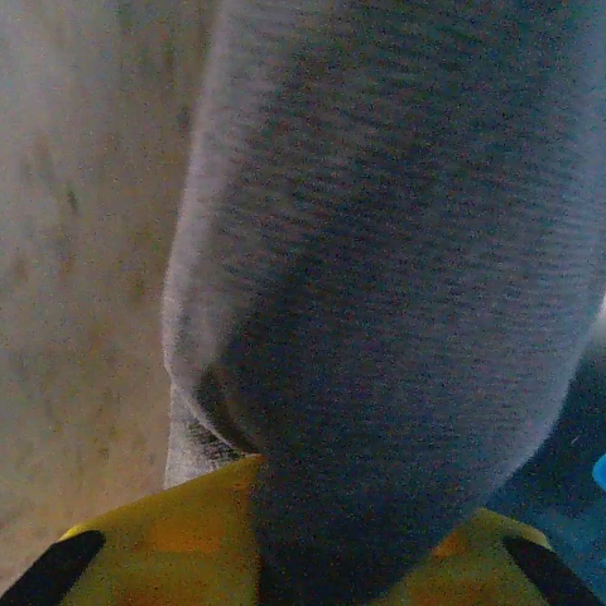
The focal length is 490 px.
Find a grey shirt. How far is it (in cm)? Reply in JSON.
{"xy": [417, 173], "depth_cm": 5.8}
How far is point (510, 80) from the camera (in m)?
0.057
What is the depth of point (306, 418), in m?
0.062
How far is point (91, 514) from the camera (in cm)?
8.9
